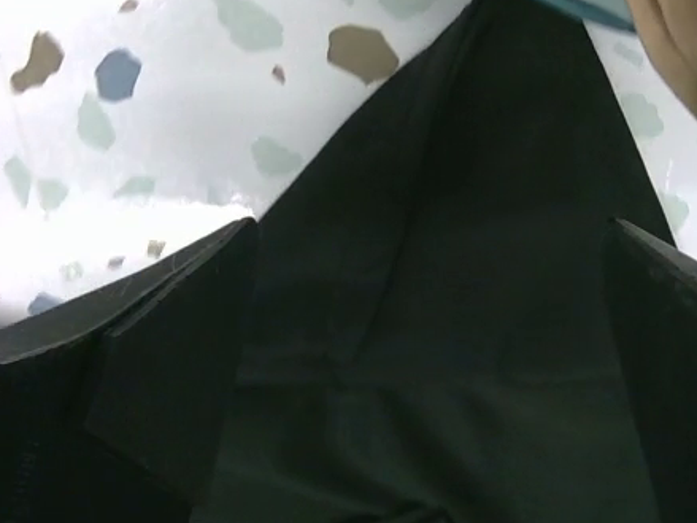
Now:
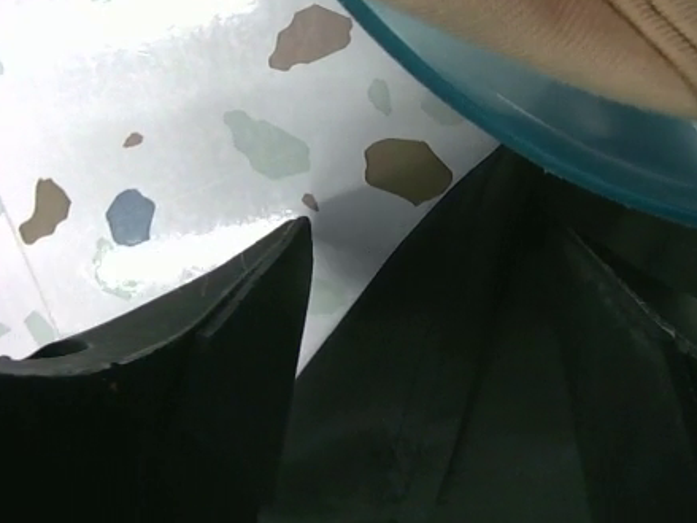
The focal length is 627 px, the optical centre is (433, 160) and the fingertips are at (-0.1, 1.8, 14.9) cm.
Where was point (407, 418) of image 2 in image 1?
[344, 265]
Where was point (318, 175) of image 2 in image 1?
[288, 51]
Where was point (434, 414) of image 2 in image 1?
[368, 261]
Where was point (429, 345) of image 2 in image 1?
[367, 202]
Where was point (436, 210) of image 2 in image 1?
[381, 91]
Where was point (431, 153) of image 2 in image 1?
[383, 41]
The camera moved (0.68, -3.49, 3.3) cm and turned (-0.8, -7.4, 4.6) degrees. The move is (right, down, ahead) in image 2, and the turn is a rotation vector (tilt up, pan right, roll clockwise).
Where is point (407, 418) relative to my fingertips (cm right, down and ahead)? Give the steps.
Match in image 1: (344, 265)
Lens distortion: small
Without the rotation = (344, 265) rotated by (0.8, 7.4, -4.6) degrees = (434, 259)
Parallax in y = 259 - 418 = -159 px
Pixels from centre = 259 - 160 = 99 px
Depth = (focal length * move down - pixels from centre * move ahead) / parallax = (627 * (-3.49) - 99 * 3.3) / (-159) = (-2188.23 - 326.7) / (-159) = -2514.93 / (-159) = 15.8 cm
Right of the camera = (x - centre x) * depth / focal length = (407 - 433) * 15.8 / 627 = -0.7 cm
Down from the camera = (y - centre y) * depth / focal length = (418 - 160) * 15.8 / 627 = 6.5 cm
From the fingertips = (right, down, depth) - fingertips = (-0.7, 6.5, 15.8) - (-0.1, 1.8, 14.9) = (-0.6, 4.7, 0.9) cm
If I closed now, would that point be between the fingertips? no
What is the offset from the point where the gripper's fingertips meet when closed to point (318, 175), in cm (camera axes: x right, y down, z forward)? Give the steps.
Match in image 1: (288, 51)
Lens distortion: small
Without the rotation = (288, 51) rotated by (0.8, 7.4, -4.6) degrees = (363, 53)
Parallax in y = 53 - 175 = -122 px
Pixels from centre = 53 - 160 = -107 px
Depth = (focal length * move down - pixels from centre * move ahead) / parallax = (627 * (-3.49) - (-107) * 3.3) / (-122) = (-2188.23 - (-353.1)) / (-122) = -1835.13 / (-122) = 15.0 cm
Right of the camera = (x - centre x) * depth / focal length = (318 - 433) * 15.0 / 627 = -2.8 cm
Down from the camera = (y - centre y) * depth / focal length = (175 - 160) * 15.0 / 627 = 0.4 cm
From the fingertips = (right, down, depth) - fingertips = (-2.8, 0.4, 15.0) - (-0.1, 1.8, 14.9) = (-2.7, -1.4, 0.1) cm
If I closed now, would that point be between the fingertips? maybe
